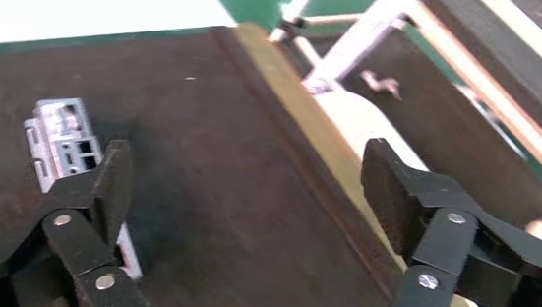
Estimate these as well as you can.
**Question:** What's the depth of the tray at column 217, row 142 in this frame? [centimeters] Roughly is fine. Tell me briefly.
**Answer:** Depth: 33 cm.

**Question:** Compute the norm of the vector from the tray at column 217, row 142 to pixel column 430, row 161. [centimeters] Roughly is fine. Tell me briefly.
**Answer:** Around 101 cm, point to point.

**Question:** Which object, pixel column 430, row 161 or pixel column 29, row 139, has more distance to the camera? Answer in a sentence.
**Answer:** I'd go with pixel column 430, row 161.

**Question:** Please report the distance between the lens and pixel column 146, row 97. [centimeters] Roughly is fine. Tell me briefly.
**Answer:** 31 cm from the camera.

**Question:** What's the camera's distance to pixel column 149, row 240? [centimeters] Roughly is fine. Tell me briefly.
**Answer:** Approximately 26 cm.

